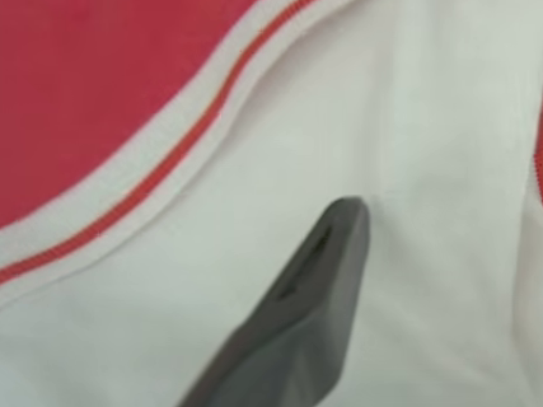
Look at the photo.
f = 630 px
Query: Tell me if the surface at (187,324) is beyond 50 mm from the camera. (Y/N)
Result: Y
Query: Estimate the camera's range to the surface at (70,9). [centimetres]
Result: 16 cm
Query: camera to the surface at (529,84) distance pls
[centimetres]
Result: 11 cm
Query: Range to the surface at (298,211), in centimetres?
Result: 13 cm
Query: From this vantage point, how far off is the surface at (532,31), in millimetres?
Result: 109 mm
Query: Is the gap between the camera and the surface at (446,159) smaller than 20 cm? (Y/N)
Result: Y
